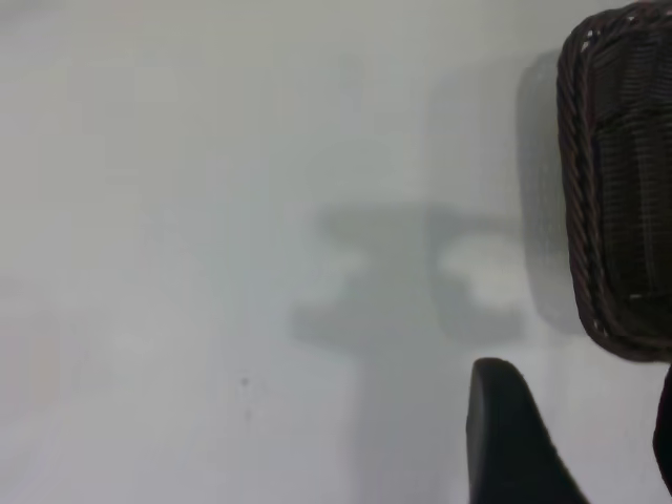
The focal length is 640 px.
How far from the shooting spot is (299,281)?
47.2 centimetres

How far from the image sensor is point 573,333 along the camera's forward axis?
44.9 cm

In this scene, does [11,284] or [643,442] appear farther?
[11,284]

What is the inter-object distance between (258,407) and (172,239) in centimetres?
14.1

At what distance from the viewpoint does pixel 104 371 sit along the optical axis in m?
0.49

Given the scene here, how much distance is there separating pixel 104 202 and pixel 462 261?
10.66 inches

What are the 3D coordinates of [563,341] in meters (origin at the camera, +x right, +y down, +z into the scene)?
(0.153, 0.057, 0.450)

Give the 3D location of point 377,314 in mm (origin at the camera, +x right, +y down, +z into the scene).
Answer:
(25, 40, 465)

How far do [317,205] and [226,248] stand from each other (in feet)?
0.25

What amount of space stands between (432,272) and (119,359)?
24.3 centimetres

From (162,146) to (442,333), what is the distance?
24.9cm

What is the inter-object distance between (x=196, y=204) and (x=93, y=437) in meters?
0.19

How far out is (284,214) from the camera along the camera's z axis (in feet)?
1.55

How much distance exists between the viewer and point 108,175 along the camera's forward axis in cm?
48.9

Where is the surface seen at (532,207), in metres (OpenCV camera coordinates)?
(0.133, -0.037, 0.453)

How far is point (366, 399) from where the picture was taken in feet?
1.53

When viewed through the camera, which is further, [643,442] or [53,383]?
[53,383]

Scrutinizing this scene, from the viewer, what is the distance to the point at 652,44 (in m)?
0.37

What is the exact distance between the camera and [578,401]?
0.45 metres

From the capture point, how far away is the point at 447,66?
1.508ft
